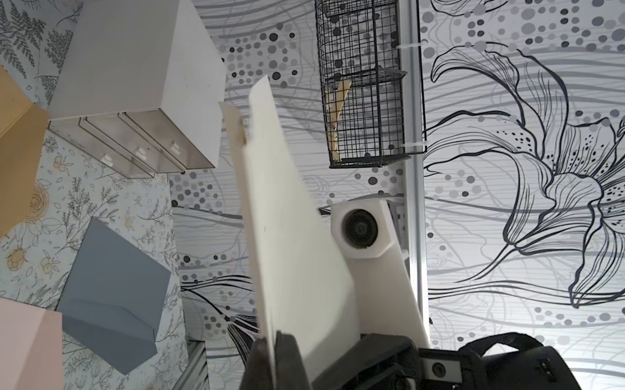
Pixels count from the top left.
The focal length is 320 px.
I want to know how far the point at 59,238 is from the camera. Estimated at 13.4 in.
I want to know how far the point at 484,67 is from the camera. Estimated at 22.3 in.
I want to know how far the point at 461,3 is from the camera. Estimated at 21.7 in.
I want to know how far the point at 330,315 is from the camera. Estimated at 5.7 in.
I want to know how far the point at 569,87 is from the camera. Estimated at 22.2 in.
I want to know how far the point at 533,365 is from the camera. Estimated at 8.8 in.
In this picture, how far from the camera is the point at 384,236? The point at 384,236 sits about 7.6 in away.
